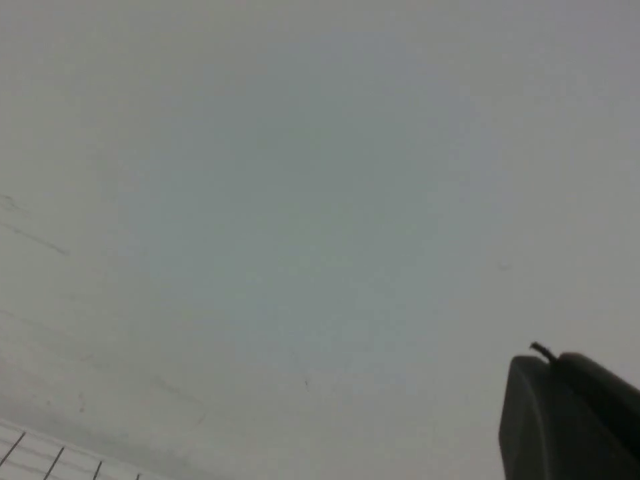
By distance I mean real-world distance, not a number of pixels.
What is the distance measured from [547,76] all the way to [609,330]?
0.29 metres

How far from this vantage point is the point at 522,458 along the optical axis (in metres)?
0.10

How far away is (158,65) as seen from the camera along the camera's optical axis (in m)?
0.58

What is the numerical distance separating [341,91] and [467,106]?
0.420 feet

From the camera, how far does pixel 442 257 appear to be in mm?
648

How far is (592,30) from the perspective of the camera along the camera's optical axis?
0.60m

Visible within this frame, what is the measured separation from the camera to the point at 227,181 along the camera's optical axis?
2.002ft

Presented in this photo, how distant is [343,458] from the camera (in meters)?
0.71

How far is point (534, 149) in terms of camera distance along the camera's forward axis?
625 millimetres

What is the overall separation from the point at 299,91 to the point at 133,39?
0.538ft

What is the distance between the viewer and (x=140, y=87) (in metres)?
0.58

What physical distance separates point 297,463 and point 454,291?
0.27 metres

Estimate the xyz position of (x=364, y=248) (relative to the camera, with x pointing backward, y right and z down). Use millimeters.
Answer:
(-639, 47, 9)

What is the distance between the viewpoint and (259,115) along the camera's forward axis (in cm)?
59.6

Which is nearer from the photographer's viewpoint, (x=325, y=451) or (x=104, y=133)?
(x=104, y=133)

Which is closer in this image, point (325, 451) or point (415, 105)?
point (415, 105)

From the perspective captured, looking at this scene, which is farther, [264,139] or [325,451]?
[325,451]

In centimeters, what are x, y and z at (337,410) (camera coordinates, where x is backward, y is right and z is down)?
(-68.9, 1.9, 19.6)

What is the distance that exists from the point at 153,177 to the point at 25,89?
0.466 feet

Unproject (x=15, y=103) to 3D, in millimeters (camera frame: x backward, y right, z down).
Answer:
(-578, -291, -131)

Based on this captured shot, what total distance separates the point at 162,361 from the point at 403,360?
26.7cm
